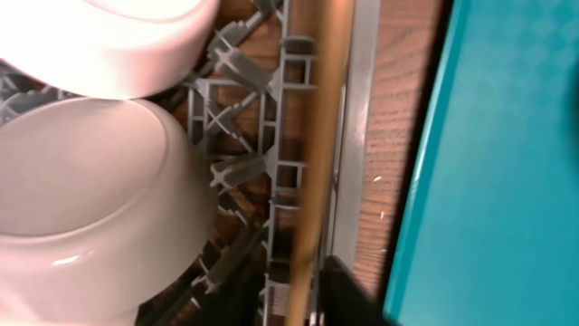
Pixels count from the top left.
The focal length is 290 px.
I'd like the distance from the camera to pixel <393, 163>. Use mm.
211
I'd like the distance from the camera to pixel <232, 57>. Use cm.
16.7
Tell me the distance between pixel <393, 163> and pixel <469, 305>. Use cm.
12.0
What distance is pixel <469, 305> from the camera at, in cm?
21.5
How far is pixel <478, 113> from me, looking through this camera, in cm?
19.9
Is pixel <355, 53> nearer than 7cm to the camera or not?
no
